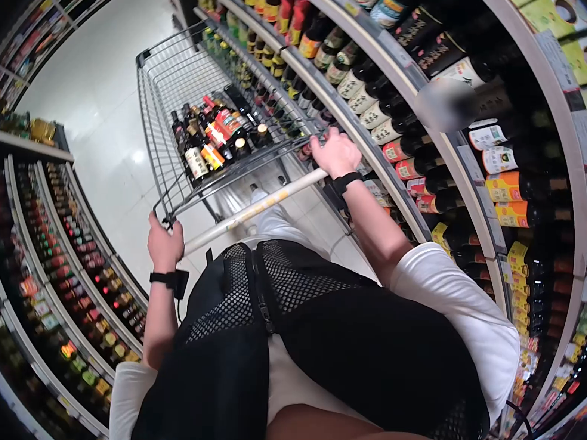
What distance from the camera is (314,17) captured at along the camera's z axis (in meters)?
0.469

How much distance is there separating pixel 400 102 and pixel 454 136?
0.598 ft

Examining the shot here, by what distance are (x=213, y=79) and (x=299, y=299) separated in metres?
1.115

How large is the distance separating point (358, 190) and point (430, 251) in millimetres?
205

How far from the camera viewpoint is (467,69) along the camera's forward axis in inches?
9.99

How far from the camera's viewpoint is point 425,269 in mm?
262

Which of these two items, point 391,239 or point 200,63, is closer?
point 391,239

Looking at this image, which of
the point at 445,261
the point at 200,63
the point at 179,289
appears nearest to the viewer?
the point at 445,261

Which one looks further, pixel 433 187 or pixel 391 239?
pixel 433 187

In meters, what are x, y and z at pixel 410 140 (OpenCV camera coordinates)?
(0.336, -0.232, 0.574)

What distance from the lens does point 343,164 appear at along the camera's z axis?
488 millimetres

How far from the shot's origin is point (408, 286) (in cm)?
26.9

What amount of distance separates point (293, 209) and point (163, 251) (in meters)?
1.120

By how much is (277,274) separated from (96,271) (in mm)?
1552

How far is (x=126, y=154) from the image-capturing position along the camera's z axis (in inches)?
51.57

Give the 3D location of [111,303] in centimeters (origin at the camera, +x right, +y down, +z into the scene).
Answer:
(-113.8, 52.2, 101.8)

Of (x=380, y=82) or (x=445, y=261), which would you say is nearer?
(x=445, y=261)

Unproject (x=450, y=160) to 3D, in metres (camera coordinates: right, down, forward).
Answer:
(0.353, -0.133, 0.417)

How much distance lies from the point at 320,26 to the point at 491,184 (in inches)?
25.13

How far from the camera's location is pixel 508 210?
14.21 inches

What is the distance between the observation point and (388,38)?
13.31 inches

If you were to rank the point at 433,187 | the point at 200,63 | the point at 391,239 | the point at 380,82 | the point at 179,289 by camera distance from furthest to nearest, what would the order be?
the point at 200,63
the point at 433,187
the point at 380,82
the point at 179,289
the point at 391,239

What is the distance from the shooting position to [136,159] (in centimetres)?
135.4
